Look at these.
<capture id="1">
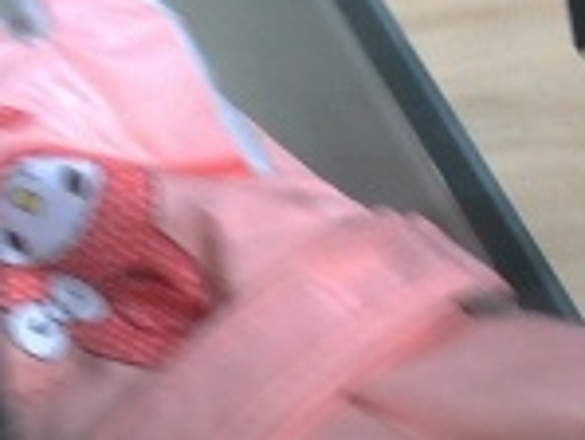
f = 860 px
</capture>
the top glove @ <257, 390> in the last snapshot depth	0.119 m
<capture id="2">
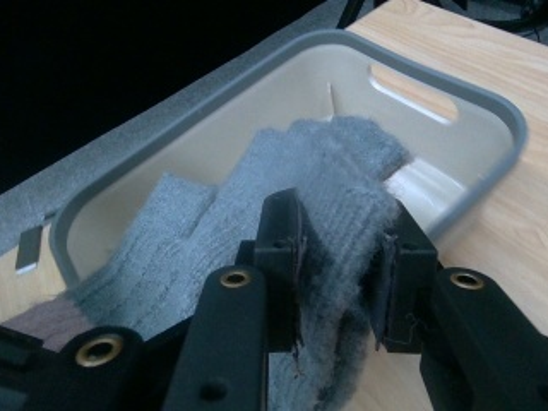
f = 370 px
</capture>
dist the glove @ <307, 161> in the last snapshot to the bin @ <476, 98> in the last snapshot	0.161 m
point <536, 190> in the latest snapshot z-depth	0.270 m
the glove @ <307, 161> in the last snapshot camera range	0.127 m
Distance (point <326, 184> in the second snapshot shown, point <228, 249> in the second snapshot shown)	0.046 m
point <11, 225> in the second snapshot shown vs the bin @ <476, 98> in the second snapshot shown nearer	the bin @ <476, 98> in the second snapshot shown
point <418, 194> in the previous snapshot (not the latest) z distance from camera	0.226 m
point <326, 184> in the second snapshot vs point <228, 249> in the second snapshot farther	point <228, 249> in the second snapshot
